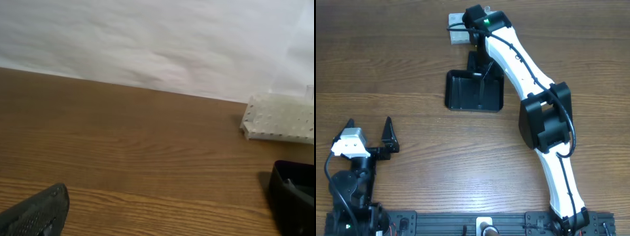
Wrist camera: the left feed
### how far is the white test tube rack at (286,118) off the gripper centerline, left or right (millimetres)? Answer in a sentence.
Laterally, the white test tube rack at (286,118) lies away from the gripper tips by 229 millimetres to the right.

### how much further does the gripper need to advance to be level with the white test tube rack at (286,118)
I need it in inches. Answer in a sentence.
The white test tube rack at (286,118) lies ahead of the gripper tips, along the gripper axis, by 14.0 inches.

